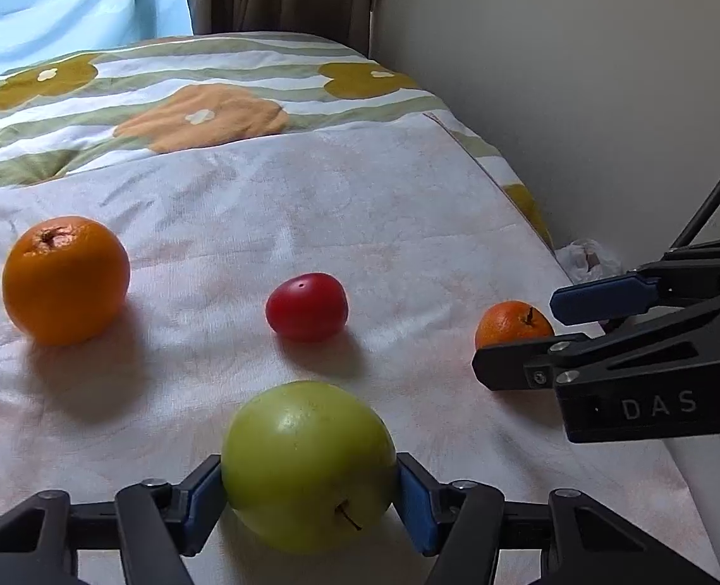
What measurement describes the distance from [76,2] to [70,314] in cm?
147.2

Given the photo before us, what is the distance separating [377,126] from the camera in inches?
14.58

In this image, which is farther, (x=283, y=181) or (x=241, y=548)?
(x=283, y=181)

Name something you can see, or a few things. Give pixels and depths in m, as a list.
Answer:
- green apple [309, 463]: 0.114 m
- white towel [383, 197]: 0.297 m

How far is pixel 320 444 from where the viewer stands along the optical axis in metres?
0.117

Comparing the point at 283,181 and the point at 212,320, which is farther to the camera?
the point at 283,181

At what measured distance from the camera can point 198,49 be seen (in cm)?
96.0

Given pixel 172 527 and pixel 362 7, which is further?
pixel 362 7

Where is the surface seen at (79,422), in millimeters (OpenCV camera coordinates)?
(-111, 49, 157)

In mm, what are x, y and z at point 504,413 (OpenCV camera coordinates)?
(65, 51, 197)

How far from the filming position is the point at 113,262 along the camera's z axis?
7.05 inches

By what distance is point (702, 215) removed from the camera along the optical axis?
0.425 meters

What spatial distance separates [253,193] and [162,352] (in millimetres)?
127

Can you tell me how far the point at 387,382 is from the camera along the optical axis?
19.9cm

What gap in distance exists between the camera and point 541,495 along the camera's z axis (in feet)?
0.559

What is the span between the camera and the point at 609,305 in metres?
0.196

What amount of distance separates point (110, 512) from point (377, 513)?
0.073m

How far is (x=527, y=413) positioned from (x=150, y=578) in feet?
0.581
